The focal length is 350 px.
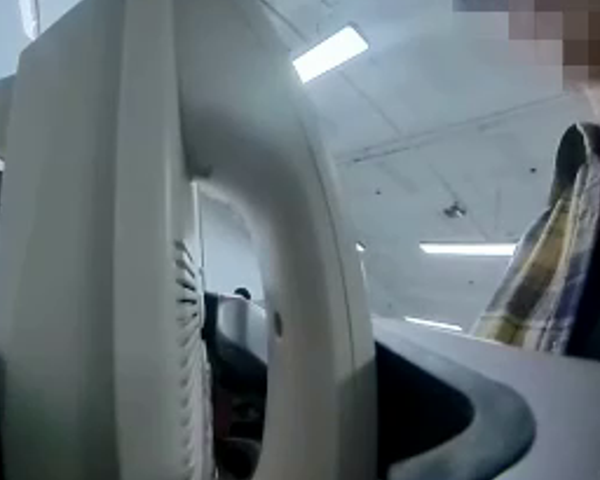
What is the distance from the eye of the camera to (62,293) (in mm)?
59

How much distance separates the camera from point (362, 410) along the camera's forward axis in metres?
0.08

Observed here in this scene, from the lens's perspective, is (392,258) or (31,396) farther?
(392,258)

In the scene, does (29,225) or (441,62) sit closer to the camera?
(29,225)

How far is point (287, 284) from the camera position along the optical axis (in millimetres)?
76

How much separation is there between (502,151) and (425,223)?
1.59 metres

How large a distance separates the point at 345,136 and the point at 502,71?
1578 millimetres

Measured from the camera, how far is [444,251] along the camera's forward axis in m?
4.81

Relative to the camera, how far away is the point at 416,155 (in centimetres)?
337.5

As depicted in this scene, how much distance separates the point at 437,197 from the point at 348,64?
190.2 cm

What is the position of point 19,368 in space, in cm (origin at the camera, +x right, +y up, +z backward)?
(-5.3, -2.9, -5.7)

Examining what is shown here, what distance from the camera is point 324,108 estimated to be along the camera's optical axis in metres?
3.15

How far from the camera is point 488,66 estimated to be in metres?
2.23

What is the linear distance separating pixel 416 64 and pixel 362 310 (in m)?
2.76

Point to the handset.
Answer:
(172, 338)

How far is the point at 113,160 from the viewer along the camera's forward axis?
0.06 metres

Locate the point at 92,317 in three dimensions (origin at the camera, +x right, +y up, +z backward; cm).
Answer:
(-3.7, -1.6, -5.9)

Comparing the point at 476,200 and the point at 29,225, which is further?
the point at 476,200
